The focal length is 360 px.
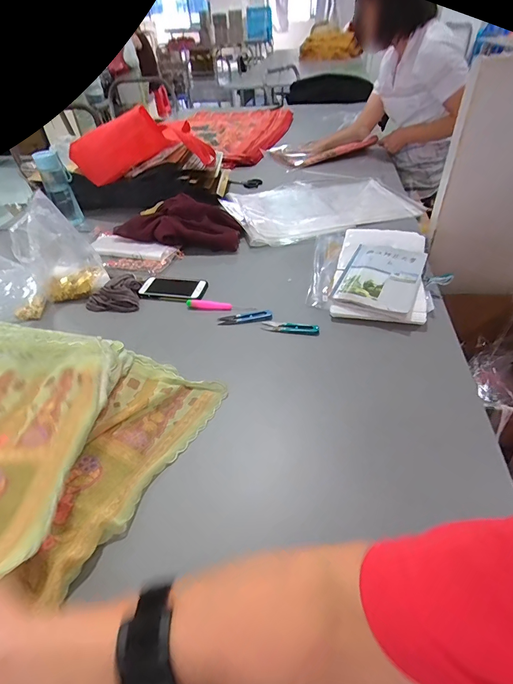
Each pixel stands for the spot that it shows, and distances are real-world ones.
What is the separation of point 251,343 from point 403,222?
21.36 inches

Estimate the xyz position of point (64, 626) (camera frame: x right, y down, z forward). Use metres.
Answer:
(-0.136, 0.201, 0.251)

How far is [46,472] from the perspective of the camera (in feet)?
1.33

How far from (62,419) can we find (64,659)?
0.27 m

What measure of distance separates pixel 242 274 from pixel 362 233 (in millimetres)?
290

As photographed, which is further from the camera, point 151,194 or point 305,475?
point 151,194

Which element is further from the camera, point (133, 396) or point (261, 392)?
point (261, 392)

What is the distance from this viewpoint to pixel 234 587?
0.25 meters

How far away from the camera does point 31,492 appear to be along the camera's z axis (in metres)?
0.39

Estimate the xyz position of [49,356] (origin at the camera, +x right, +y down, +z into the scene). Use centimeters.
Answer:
(-31.4, 2.2, 53.9)

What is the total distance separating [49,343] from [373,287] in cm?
55.7

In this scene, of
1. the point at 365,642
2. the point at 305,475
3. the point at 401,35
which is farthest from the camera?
the point at 401,35

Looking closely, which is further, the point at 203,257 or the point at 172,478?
the point at 203,257

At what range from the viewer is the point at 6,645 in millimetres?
246

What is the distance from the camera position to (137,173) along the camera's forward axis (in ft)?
3.31

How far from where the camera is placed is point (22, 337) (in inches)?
22.22

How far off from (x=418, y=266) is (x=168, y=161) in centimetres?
69.7

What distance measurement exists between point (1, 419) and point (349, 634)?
47.6 cm

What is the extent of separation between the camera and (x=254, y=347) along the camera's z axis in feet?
2.18

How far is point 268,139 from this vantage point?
1.47 m

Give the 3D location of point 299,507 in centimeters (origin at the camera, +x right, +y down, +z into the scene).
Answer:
(8.0, 30.3, 65.2)

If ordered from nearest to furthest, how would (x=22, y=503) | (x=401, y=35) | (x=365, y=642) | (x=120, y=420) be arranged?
1. (x=365, y=642)
2. (x=22, y=503)
3. (x=120, y=420)
4. (x=401, y=35)

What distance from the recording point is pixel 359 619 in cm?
22.4
